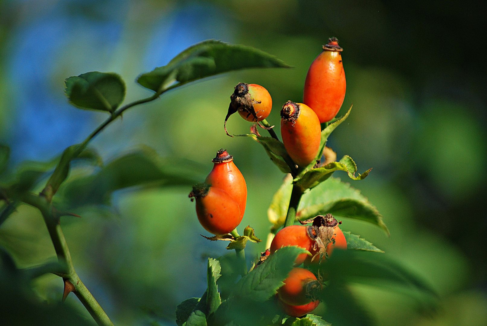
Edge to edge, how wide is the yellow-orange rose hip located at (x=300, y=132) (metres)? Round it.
Maybe 0.01 metres.

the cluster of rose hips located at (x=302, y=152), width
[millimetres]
33 millimetres or so.

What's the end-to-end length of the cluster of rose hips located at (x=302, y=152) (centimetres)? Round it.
Around 7 centimetres, longest side.

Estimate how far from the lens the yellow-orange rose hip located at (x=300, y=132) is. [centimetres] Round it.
About 11 centimetres from the camera.

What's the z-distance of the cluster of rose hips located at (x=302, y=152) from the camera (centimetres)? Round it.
Around 11 centimetres.

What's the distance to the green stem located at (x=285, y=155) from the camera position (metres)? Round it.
That's 0.12 metres.

